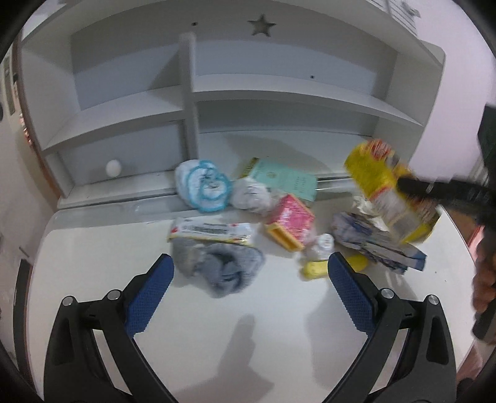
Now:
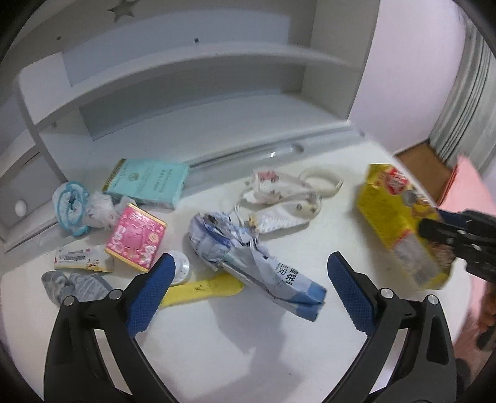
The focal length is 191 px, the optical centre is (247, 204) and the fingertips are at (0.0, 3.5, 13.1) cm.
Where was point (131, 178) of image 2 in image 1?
[269, 175]
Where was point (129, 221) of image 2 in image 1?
[292, 206]
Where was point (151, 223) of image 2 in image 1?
[306, 212]
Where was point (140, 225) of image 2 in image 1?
[300, 211]
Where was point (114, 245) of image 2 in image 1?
[283, 222]
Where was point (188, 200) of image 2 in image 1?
[319, 203]
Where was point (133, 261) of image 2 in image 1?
[295, 238]
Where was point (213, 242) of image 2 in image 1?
[356, 231]
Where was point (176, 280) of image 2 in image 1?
[324, 257]
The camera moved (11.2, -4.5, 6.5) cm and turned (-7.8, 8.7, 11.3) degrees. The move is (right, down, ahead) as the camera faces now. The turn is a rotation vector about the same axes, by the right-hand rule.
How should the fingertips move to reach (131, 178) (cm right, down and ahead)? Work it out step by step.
In image 1: (269, 175)
Lens distortion: too large to triangulate
Estimated depth ≈ 18.5 cm
Right of the camera ≈ -13.2 cm
Down from the camera ≈ -2.9 cm
Offset = (right, down, depth) − fingertips = (-13.2, -2.9, 18.5) − (0.0, 3.5, 13.1) = (-13.2, -6.4, 5.4) cm
Is that point where the fingertips would close? no
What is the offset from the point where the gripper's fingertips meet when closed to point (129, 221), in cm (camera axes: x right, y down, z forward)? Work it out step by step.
In image 1: (292, 206)
Lens distortion: too large to triangulate
Estimated depth ≈ 13.6 cm
Right of the camera ≈ -9.8 cm
Down from the camera ≈ 1.4 cm
Offset = (right, down, depth) − fingertips = (-9.8, 1.4, 13.6) − (0.0, 3.5, 13.1) = (-9.8, -2.1, 0.5) cm
Is that point where the fingertips would close? no
